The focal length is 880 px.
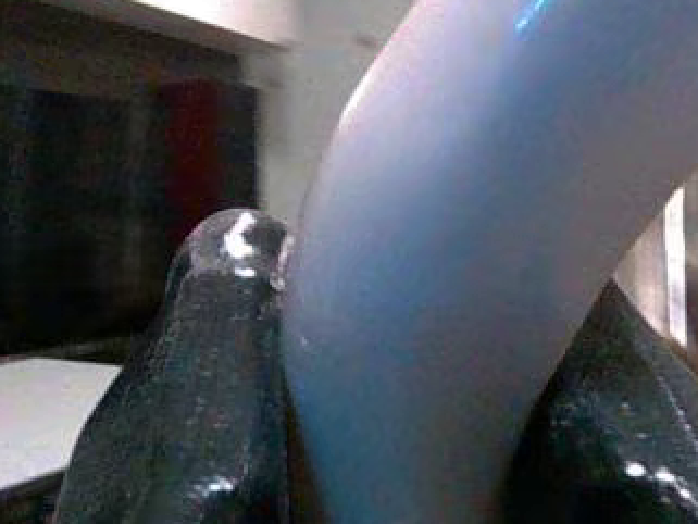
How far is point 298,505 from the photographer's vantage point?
69 mm

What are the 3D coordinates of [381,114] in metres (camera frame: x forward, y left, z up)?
(0.062, -0.002, 0.011)

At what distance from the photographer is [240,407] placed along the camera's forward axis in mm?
59

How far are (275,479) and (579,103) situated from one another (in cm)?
3.1

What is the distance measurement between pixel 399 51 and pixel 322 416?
27 mm

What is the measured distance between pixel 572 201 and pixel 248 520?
2.9 cm

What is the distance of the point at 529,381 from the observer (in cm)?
6.4

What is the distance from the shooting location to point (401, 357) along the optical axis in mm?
63

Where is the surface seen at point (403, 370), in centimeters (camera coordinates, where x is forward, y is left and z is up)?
(6.3, -0.4, -0.7)

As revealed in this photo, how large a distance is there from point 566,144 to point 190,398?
3.0 cm

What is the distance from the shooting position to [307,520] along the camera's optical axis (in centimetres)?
6.9

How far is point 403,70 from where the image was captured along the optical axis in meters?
0.06

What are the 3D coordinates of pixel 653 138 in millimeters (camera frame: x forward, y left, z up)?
(59, -20, 8)

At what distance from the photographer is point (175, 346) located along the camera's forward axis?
0.06 m

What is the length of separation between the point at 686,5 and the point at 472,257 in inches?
0.84

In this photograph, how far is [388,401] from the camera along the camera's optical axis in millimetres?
64

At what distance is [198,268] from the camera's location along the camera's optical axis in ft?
0.25
